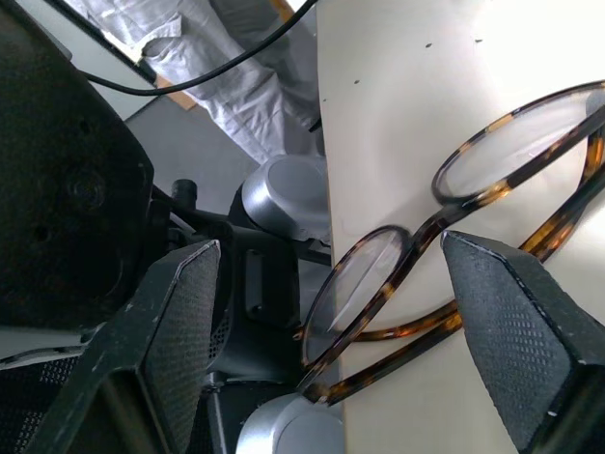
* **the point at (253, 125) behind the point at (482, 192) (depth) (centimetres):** 95
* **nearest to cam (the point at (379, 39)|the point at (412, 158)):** point at (412, 158)
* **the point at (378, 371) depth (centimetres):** 12
